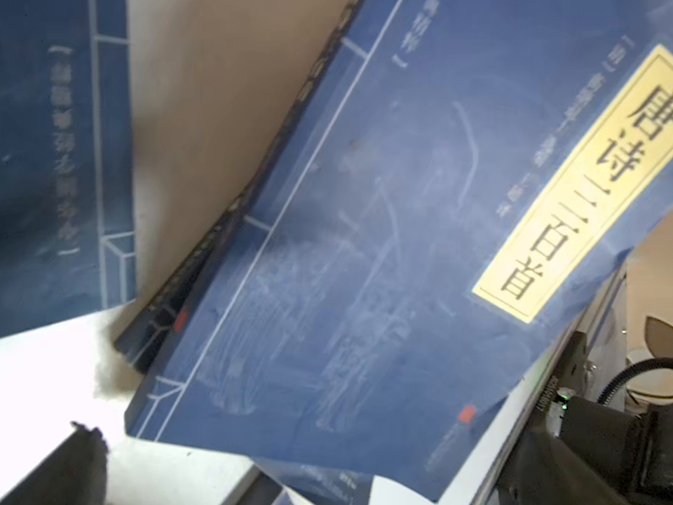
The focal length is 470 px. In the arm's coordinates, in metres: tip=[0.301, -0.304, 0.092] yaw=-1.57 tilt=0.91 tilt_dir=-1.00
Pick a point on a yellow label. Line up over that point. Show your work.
Yellow label: pixel (663, 106)
Where the gripper would land: (157, 367)
Gap right in the image ~ 0.128 m
Gap up in the image ~ 0.074 m
Image right, in the arm's axes = (cos(yaw), sin(yaw)) = (cos(-1.57), sin(-1.57)) = (0.001, -1.000)
Image up, in the arm's axes = (-sin(yaw), cos(yaw)) = (1.000, 0.001)
Move = gap right * image right + gap up * image up = 0.128 * (0.001, -1.000) + 0.074 * (1.000, 0.001) = (0.074, -0.128) m
Target = tip + move = (0.301, -0.304) + (0.074, -0.128) = (0.375, -0.432) m
Distance to move = sqrt(0.074**2 + (-0.128)**2) = 0.148 m
Already lined up (within 0.02 m)? 0.148 >= 0.02, so no
